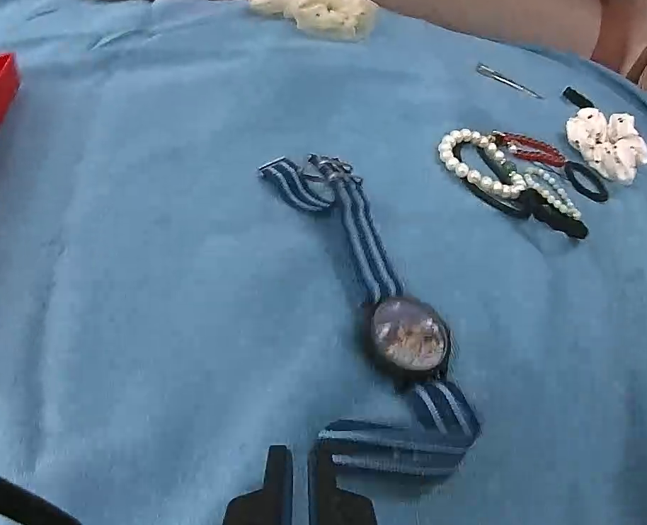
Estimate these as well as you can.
Measured from the camera, pixel (580, 365) is 0.208 m away.
Measured in 3D, the distance from pixel (580, 365) to pixel (554, 392) is 0.032 m.
Weighing pixel (226, 424) against pixel (554, 392) for camera distance, the nearer is pixel (226, 424).
